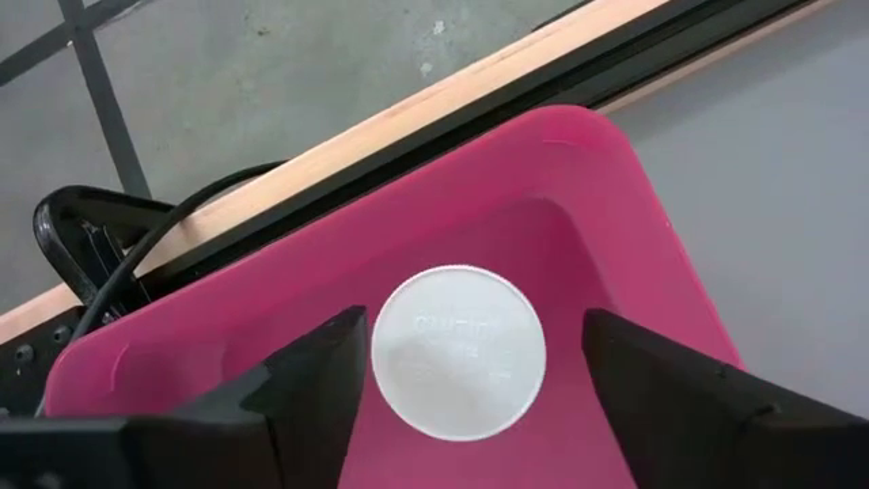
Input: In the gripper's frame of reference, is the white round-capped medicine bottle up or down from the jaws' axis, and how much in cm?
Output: Down: 0.8 centimetres.
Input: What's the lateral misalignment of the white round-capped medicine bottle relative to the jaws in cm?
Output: Left: 0.4 centimetres.
